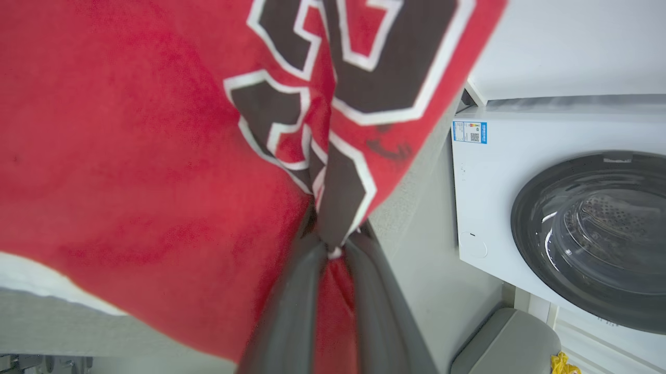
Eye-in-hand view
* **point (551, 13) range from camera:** 495 millimeters
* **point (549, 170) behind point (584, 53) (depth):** 121 millimeters
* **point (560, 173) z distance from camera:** 636 millimeters
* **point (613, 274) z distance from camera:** 606 millimeters
